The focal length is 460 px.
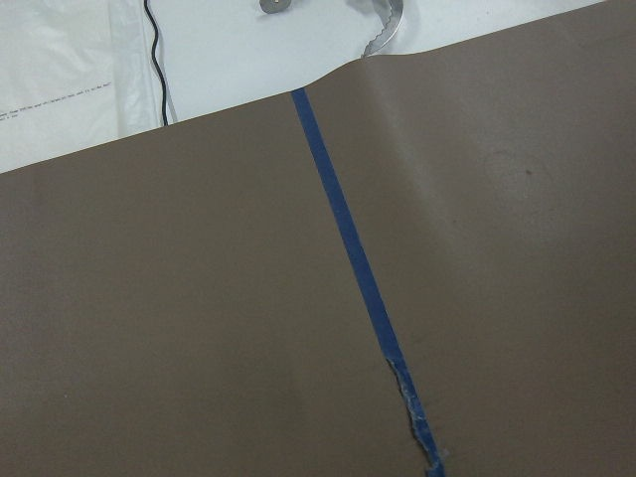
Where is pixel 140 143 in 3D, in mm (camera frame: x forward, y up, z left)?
(332, 70, 128)

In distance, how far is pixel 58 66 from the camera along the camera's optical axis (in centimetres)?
50.7

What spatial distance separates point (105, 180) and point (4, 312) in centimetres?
10.5

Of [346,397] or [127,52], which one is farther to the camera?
[127,52]

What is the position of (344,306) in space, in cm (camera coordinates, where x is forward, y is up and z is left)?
(27.1, -3.8, -1.5)

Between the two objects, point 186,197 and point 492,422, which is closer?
point 492,422

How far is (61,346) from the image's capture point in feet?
0.910

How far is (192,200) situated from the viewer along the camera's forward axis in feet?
1.016

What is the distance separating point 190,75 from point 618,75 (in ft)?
1.271

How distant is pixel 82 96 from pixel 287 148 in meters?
0.296

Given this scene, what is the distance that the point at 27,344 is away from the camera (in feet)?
0.918

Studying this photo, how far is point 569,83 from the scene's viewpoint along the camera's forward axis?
32.2cm

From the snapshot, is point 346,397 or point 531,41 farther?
point 531,41

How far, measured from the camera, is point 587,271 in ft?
0.880

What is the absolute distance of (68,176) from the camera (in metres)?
0.326

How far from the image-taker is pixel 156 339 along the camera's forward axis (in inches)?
10.78

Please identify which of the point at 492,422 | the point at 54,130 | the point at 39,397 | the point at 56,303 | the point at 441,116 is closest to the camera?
the point at 492,422

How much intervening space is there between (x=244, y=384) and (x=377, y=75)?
0.753 ft

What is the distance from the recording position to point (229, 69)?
487 millimetres

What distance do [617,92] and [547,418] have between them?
0.226 meters

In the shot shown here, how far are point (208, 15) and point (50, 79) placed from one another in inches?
7.30

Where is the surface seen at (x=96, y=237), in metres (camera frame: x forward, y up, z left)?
(0.305, 0.003, 0.146)

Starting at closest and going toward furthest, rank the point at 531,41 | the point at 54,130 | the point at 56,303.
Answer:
the point at 56,303
the point at 531,41
the point at 54,130
